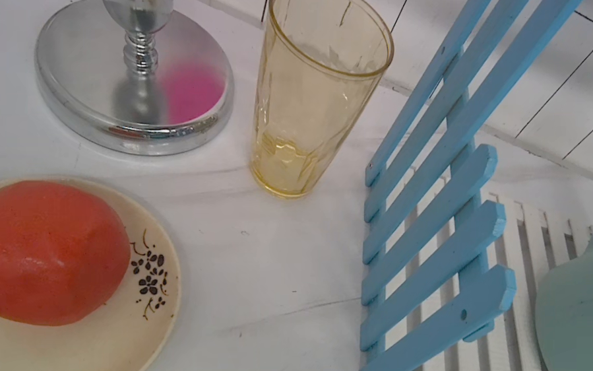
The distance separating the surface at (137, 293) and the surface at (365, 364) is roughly 7 inches.
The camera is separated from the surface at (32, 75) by 15 inches.
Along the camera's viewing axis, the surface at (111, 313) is 11 inches out.
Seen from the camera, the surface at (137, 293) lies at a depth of 12 inches.
